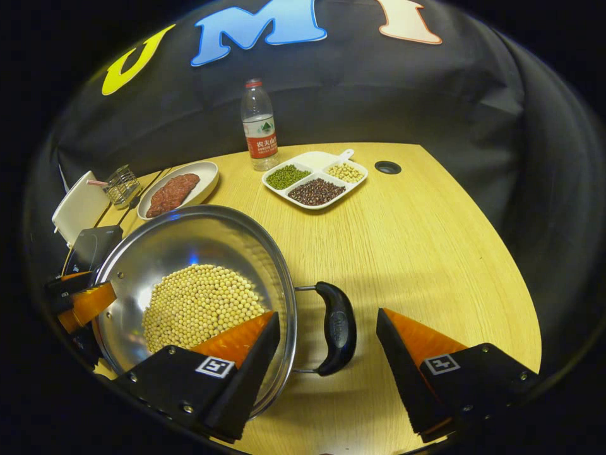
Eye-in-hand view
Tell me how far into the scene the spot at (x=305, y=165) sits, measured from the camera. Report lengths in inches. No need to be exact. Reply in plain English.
The spot at (x=305, y=165) lies at roughly 15 in from the camera.
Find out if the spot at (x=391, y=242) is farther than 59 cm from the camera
no
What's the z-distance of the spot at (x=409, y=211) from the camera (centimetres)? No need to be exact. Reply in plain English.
Looking through the camera, the spot at (x=409, y=211) is about 27 cm away.
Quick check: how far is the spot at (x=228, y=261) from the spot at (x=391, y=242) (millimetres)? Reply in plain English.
The distance from the spot at (x=228, y=261) to the spot at (x=391, y=242) is 205 mm.
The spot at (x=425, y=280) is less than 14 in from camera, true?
yes
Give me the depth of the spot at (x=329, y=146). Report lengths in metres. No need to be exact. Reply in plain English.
The depth of the spot at (x=329, y=146) is 0.48 m.
